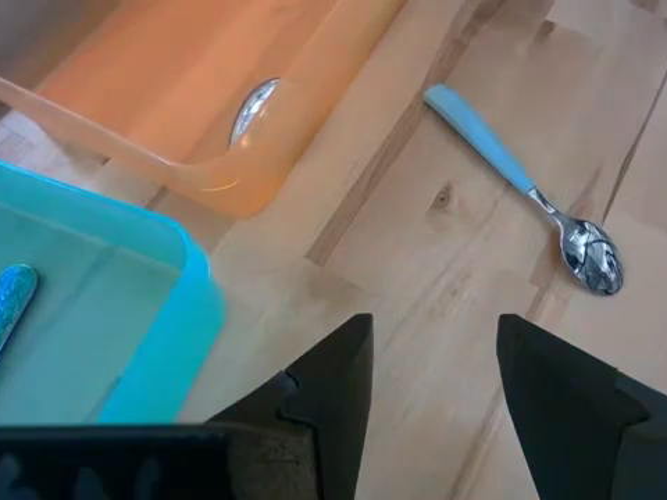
How far laterally do the gripper fingers have to travel to be aligned with the teal-handled spoon at column 531, row 188?

right 6.6 cm

How far does the camera sit from the teal-handled spoon at column 531, row 188?

approx. 25.2 cm

For the teal-handled spoon at column 531, row 188, give the up-or-down offset from the gripper's boresight in the wrist image.

up 0.4 cm

